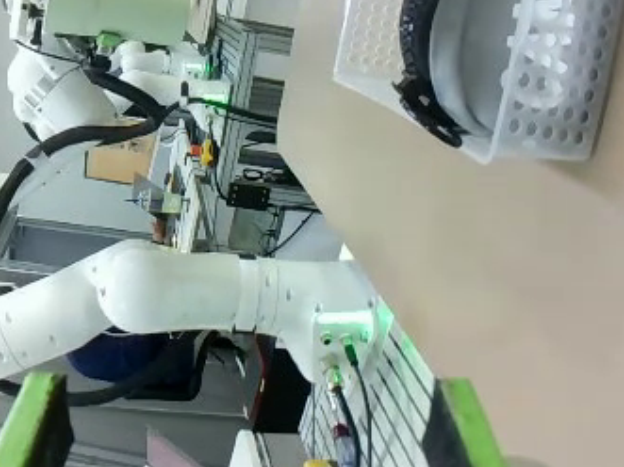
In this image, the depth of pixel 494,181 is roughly 47 cm.
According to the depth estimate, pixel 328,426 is 106 cm from the camera.
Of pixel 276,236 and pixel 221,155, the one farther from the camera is pixel 276,236.
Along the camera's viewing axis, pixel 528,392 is 40 cm out.
